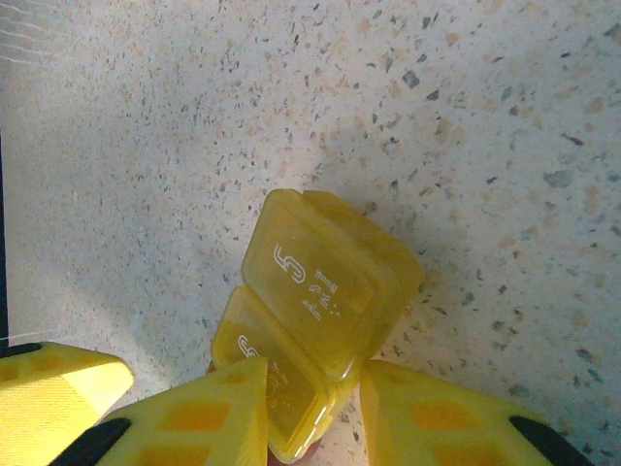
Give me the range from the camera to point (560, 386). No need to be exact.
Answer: 0.07 meters
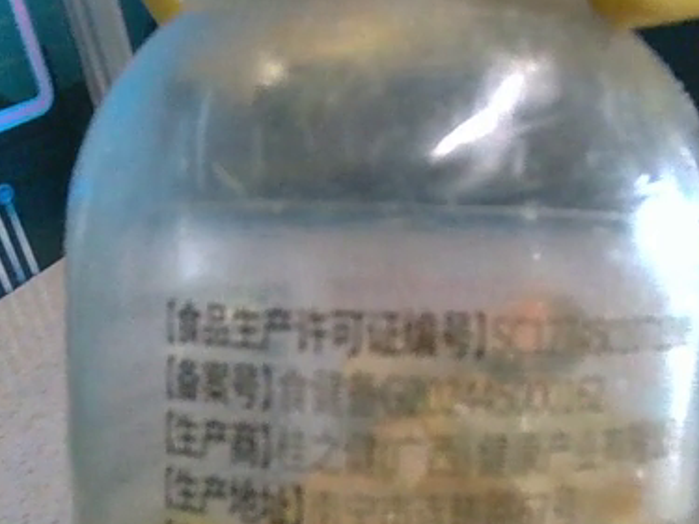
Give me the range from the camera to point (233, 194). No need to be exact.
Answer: 0.05 meters
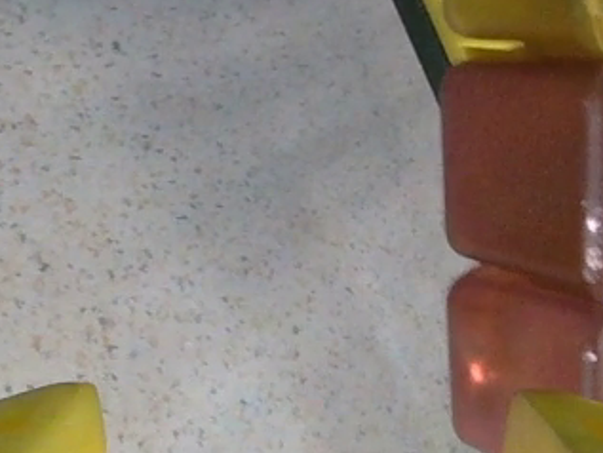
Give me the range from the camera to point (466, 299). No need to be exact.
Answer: 0.10 meters
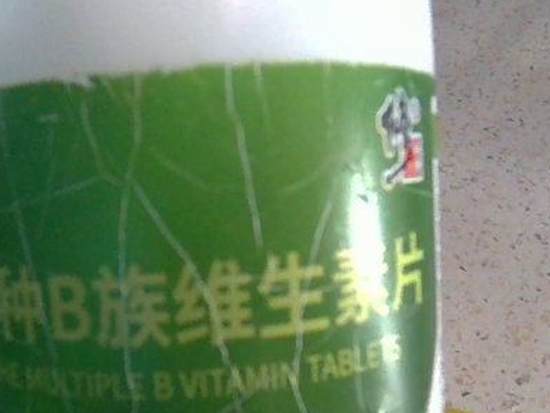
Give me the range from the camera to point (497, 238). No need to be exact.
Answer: 0.25 meters
